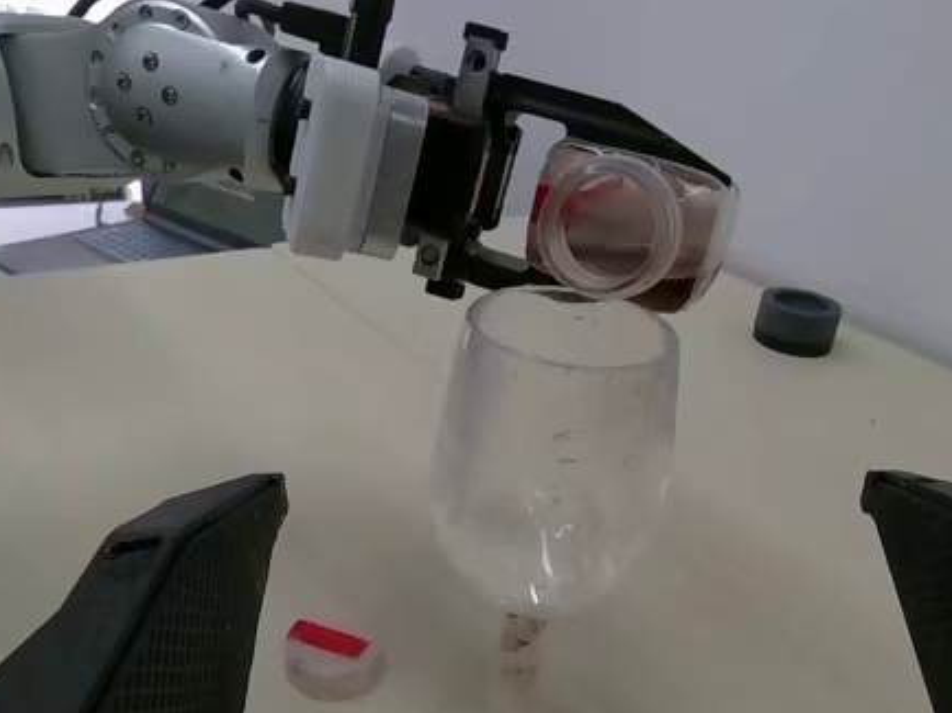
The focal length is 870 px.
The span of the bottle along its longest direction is 0.06 m.
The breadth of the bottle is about 0.04 m.
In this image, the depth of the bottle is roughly 0.26 m.
